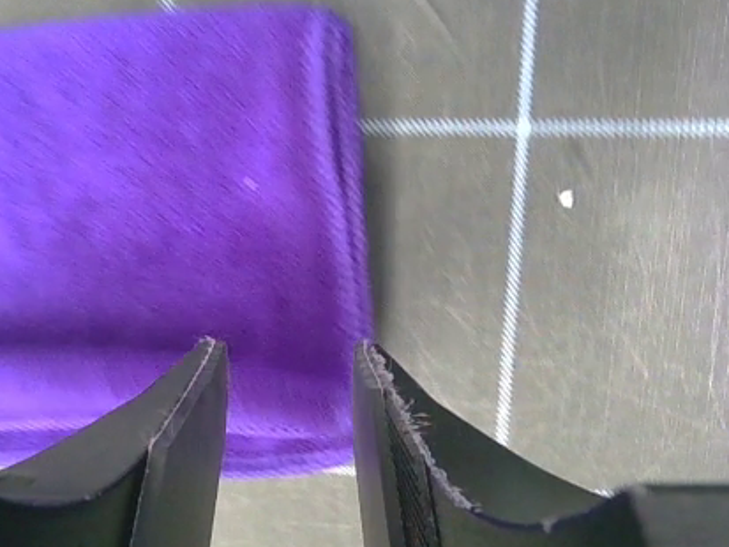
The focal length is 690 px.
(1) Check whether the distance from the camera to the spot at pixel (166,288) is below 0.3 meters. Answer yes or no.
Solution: Yes
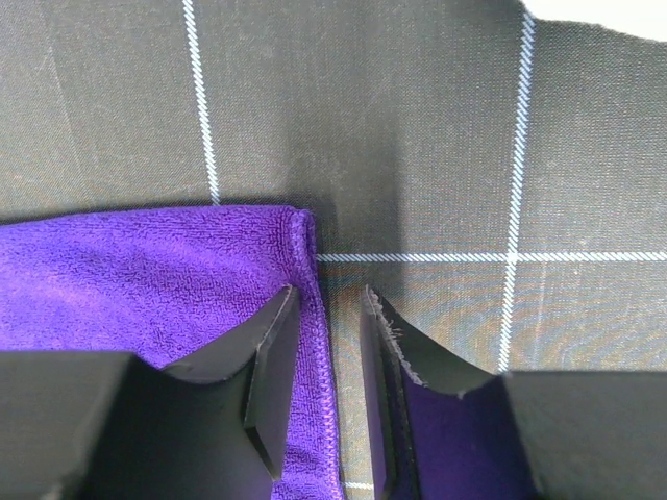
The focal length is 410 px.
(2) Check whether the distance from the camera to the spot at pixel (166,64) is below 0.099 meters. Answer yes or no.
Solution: No
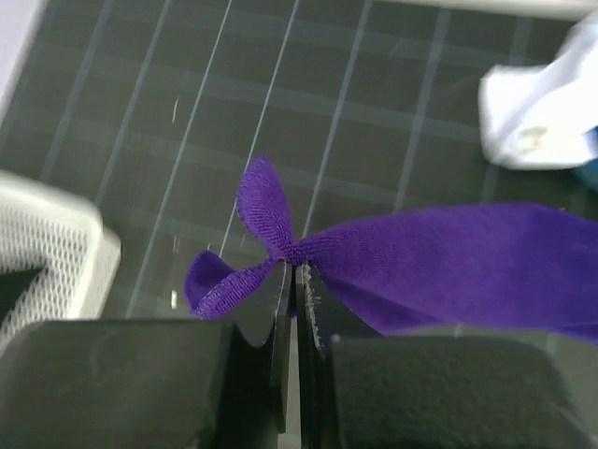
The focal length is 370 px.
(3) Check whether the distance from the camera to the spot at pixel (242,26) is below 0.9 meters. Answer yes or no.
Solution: Yes
